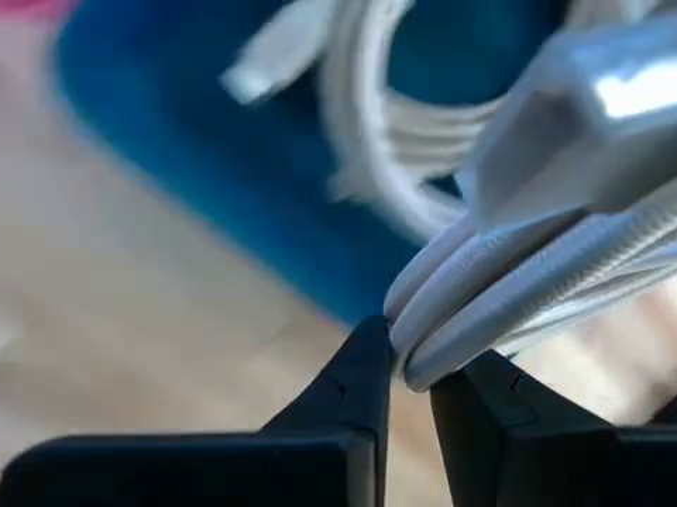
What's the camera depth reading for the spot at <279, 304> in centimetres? 23.5cm.
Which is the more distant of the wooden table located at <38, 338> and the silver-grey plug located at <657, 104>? The wooden table.
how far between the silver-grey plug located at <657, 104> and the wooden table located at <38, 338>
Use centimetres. 24.9cm.
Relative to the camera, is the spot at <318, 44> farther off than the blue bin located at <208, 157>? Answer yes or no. No.
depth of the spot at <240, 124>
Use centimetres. 19.7cm.
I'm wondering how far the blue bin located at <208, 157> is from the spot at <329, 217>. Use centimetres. 6.0cm.
